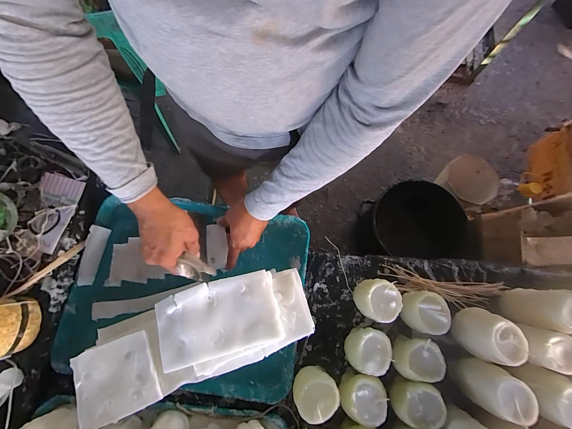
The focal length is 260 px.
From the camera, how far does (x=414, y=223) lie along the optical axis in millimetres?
1226

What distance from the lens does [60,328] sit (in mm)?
473

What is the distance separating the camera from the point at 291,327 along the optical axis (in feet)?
1.46

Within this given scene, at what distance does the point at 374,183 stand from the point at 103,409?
1.20 m

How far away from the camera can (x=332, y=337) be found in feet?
1.67

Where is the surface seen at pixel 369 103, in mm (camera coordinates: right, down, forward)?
(93, -124, 289)

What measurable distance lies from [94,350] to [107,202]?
0.28 m

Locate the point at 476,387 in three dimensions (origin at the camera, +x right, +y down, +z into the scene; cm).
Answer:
(31.8, 28.9, 43.2)

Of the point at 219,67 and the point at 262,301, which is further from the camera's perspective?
the point at 262,301

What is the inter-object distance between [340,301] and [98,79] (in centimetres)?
52.0

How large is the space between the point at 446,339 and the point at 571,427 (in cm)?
18.3

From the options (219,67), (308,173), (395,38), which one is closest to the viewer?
(395,38)

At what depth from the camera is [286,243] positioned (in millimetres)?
546

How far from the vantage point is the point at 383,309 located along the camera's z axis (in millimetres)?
455

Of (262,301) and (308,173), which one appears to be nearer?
(308,173)

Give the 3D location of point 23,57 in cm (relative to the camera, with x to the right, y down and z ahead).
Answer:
(-26.2, -15.6, 25.8)

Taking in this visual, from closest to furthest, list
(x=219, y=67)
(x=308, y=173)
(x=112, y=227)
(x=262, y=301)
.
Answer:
1. (x=219, y=67)
2. (x=308, y=173)
3. (x=262, y=301)
4. (x=112, y=227)

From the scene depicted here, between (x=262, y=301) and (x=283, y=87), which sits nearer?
(x=283, y=87)

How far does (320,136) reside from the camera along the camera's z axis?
1.163 ft

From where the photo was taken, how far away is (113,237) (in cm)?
53.1

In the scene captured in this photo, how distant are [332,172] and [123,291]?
1.537ft

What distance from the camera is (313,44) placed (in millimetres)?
229

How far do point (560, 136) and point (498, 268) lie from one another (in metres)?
0.88
